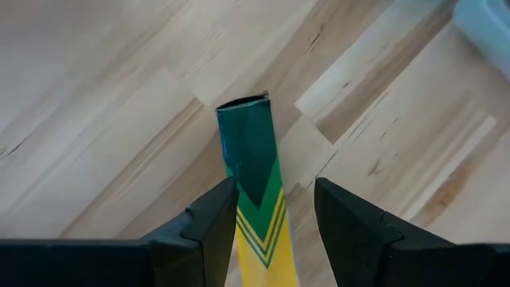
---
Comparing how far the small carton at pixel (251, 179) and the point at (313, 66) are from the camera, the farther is the point at (313, 66).
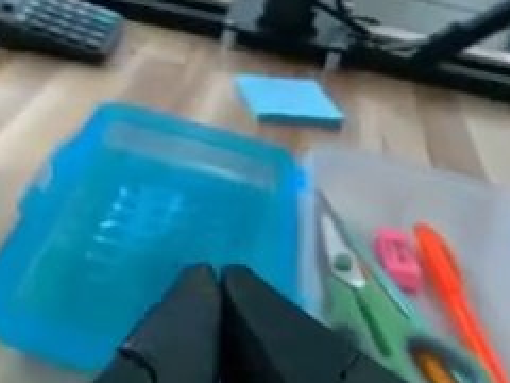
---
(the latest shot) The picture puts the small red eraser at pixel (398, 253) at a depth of 17 inches.
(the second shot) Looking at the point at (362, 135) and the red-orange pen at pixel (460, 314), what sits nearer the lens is the red-orange pen at pixel (460, 314).
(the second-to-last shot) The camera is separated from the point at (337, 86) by 8 inches.
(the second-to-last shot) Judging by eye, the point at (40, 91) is 7 inches from the camera.
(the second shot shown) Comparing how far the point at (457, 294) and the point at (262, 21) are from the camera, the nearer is the point at (457, 294).
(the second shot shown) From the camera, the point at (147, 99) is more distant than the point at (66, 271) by 9 inches.
